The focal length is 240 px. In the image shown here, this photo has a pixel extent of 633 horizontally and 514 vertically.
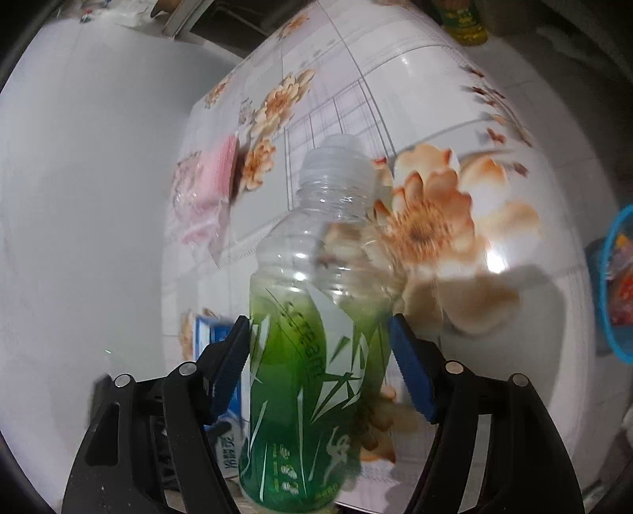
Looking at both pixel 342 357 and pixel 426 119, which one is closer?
pixel 342 357

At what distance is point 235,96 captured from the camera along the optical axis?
0.362 metres

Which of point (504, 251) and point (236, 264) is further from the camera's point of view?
point (236, 264)

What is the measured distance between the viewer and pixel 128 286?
38.7cm

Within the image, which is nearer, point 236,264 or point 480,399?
point 480,399

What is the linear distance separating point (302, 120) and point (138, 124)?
1.878 feet

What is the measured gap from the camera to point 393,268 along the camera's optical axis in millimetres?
125

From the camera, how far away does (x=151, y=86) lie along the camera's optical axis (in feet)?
1.511

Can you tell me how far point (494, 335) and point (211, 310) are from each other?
28.0cm

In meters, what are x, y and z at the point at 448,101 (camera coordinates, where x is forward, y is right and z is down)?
(0.117, 0.080, -0.102)

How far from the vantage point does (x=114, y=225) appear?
0.380 m

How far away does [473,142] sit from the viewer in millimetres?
106

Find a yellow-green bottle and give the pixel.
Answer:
(463, 19)

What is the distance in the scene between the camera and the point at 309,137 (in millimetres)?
197

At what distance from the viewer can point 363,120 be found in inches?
6.29

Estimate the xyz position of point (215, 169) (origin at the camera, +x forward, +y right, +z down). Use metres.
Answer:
(0.253, -0.126, -0.108)

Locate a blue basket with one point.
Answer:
(617, 276)

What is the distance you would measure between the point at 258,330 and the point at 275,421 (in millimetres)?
44

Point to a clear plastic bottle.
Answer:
(316, 276)

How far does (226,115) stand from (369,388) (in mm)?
460
